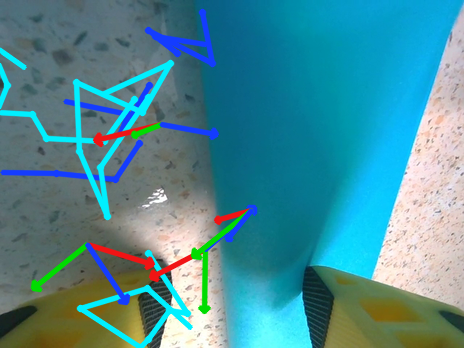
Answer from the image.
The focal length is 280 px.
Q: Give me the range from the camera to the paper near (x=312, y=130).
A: Around 8.0 centimetres.
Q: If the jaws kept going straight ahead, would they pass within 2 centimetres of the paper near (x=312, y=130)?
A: Nope.
